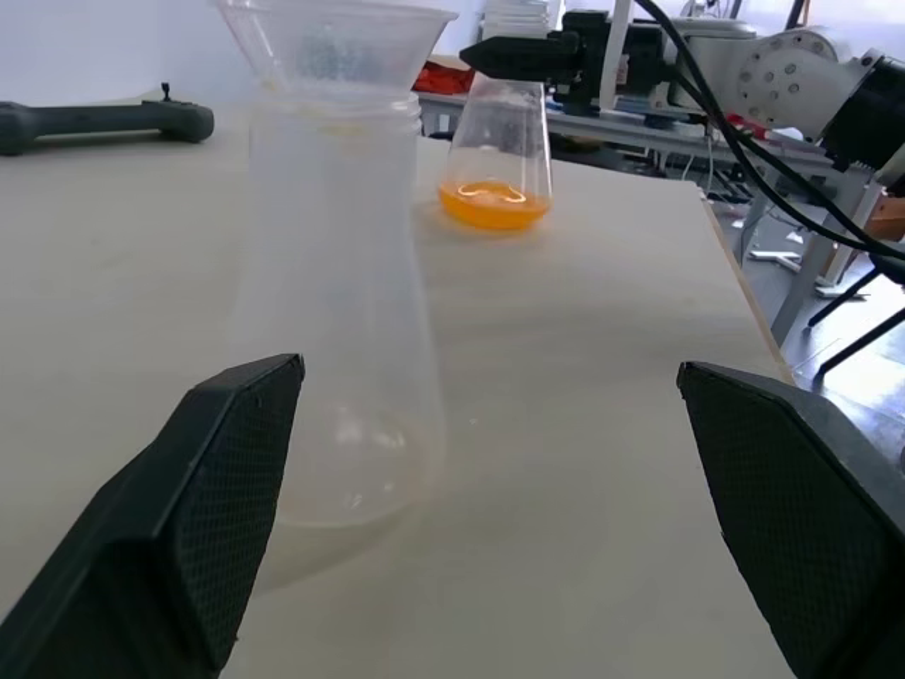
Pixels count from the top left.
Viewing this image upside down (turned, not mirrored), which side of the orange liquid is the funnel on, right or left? right
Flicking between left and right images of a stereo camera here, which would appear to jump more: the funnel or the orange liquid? the funnel
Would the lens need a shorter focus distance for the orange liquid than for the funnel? no
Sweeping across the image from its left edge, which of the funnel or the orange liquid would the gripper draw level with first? the funnel
